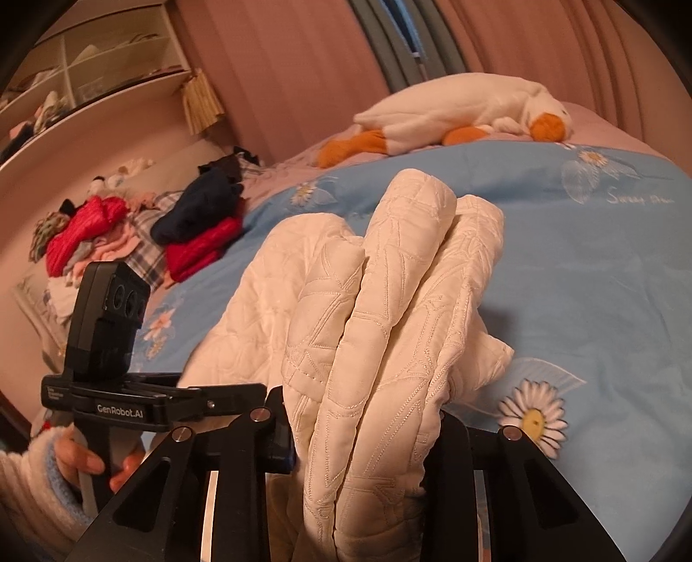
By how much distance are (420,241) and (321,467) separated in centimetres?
7.6

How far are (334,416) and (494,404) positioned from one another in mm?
155

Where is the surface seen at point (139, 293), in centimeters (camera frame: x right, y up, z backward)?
(-17.2, 0.4, -17.5)

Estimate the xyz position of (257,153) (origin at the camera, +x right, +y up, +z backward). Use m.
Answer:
(-0.547, 0.898, -1.426)

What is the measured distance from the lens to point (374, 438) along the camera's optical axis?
0.066 meters

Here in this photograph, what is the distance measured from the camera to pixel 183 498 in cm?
4.3

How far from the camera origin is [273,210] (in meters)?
0.625

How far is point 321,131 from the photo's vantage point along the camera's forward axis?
48.09 inches

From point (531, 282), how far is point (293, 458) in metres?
0.273

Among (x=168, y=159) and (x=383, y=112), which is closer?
(x=383, y=112)

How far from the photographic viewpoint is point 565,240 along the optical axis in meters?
0.249

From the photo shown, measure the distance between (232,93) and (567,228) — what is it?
1.742 meters

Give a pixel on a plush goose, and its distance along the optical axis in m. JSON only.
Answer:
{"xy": [467, 113], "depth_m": 0.447}

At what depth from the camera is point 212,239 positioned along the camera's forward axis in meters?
0.661

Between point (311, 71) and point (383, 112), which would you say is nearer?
point (383, 112)

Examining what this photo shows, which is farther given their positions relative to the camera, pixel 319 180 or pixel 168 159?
pixel 168 159

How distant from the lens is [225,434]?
6.9 cm

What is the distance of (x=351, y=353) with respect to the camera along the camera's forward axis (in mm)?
74
